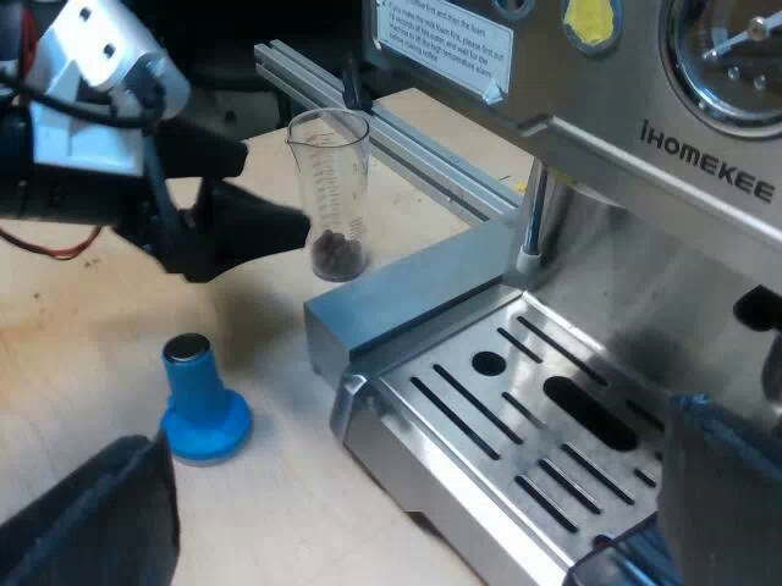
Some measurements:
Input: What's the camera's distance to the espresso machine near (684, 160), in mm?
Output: Depth: 189 mm.
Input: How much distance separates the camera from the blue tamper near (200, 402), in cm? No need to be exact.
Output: The depth is 40 cm.
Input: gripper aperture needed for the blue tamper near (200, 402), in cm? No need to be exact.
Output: Best guess: 4 cm.
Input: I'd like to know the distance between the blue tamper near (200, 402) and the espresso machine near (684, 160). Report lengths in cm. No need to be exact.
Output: I'd say 29 cm.
